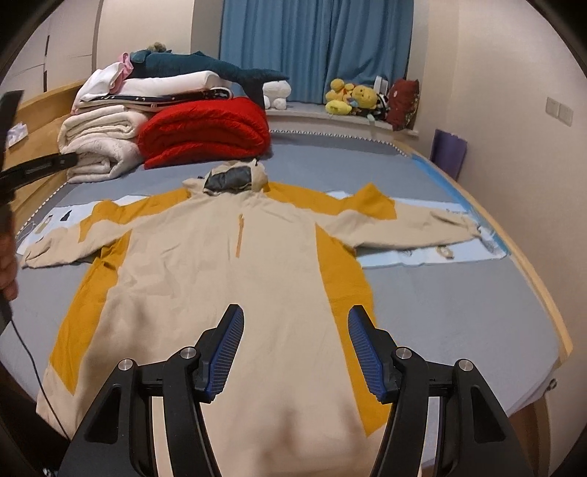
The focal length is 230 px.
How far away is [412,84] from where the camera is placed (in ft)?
3.321

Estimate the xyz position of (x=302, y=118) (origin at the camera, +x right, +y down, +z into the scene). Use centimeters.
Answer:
(4.1, -80.2, 123.2)

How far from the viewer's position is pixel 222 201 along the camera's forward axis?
1.964 ft

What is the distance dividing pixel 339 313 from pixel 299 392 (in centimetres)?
14.9

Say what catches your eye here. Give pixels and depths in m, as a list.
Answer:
- folded red quilt [206,128]: 0.753 m
- light blue printed sheet [422,253]: 0.521 m
- grey-blue bed [459,294]: 0.424 m
- hood [235,178]: 0.629 m
- large hooded pullover [228,264]: 0.434 m
- short orange zip strip [240,237]: 0.499 m

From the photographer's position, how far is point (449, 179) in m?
0.875

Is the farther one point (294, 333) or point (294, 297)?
point (294, 297)

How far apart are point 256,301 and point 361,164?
82.5 centimetres

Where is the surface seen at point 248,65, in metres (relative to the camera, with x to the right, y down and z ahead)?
(-0.401, -1.583, 1.455)

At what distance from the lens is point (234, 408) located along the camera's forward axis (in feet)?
0.781

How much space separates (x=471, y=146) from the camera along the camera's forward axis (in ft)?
3.216

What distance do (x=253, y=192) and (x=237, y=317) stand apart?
573 mm

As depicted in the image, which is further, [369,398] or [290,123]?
[290,123]

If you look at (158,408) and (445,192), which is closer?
(158,408)

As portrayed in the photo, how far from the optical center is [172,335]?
30.4 centimetres

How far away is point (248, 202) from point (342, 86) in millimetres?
1242

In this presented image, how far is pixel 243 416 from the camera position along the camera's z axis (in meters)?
0.232

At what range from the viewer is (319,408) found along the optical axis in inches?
9.81
